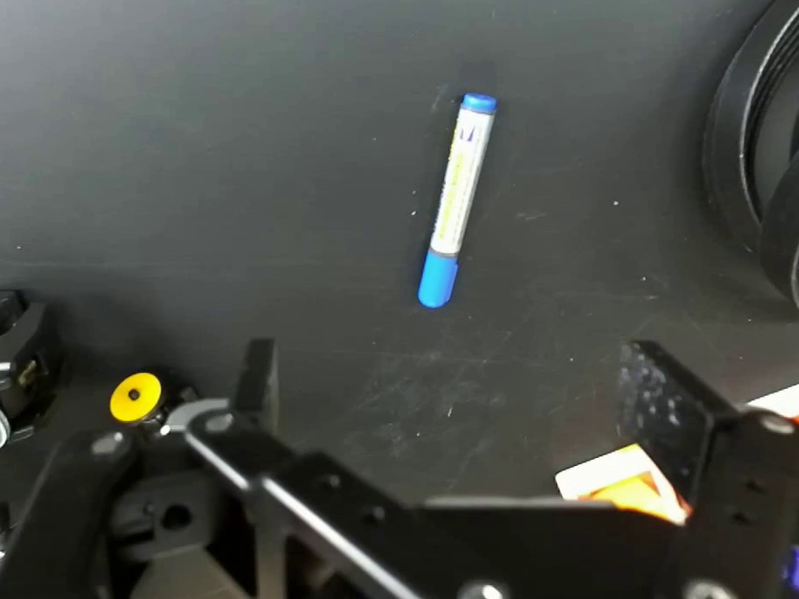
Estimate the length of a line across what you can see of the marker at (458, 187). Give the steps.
Physical size ≈ 13.1 cm
Edges: (430, 307), (481, 94)
Apparent size = √((481 - 430)² + (307 - 94)²) = 219 px
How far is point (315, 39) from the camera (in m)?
0.331
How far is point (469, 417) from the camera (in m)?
0.460
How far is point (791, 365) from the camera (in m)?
0.446
